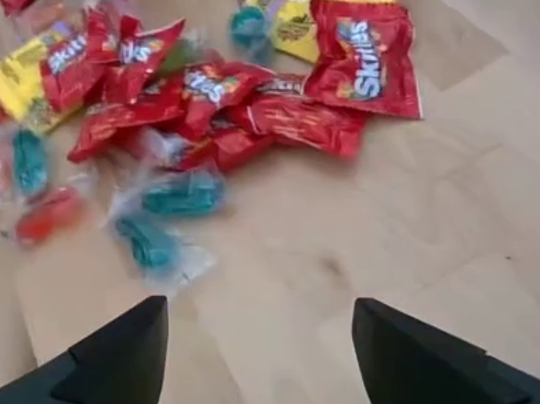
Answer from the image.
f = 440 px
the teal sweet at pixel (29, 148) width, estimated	24 millimetres
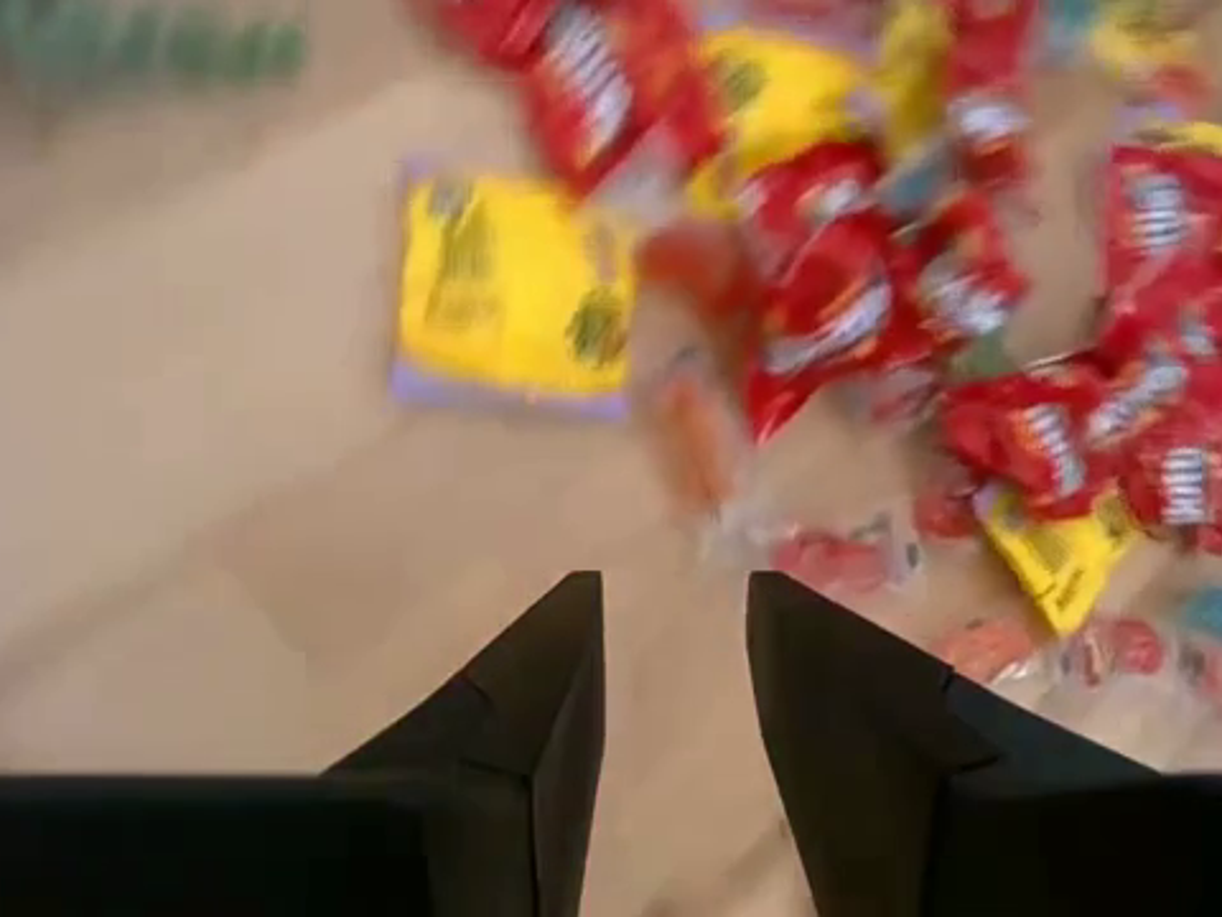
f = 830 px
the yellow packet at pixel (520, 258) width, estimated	77 millimetres
